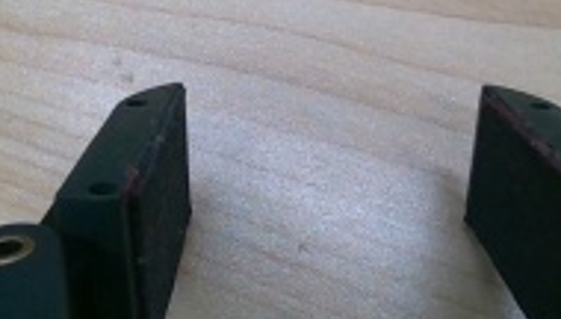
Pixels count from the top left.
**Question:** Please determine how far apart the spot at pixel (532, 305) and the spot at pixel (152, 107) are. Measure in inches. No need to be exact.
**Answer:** 2

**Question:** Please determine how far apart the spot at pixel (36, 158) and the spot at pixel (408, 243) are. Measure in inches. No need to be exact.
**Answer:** 3

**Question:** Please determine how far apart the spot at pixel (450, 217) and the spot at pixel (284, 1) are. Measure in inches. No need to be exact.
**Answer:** 2

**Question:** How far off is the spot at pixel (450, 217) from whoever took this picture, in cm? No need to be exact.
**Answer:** 11

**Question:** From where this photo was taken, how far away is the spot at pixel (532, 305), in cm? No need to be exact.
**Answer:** 8

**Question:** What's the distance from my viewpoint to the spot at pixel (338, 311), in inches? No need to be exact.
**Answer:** 4

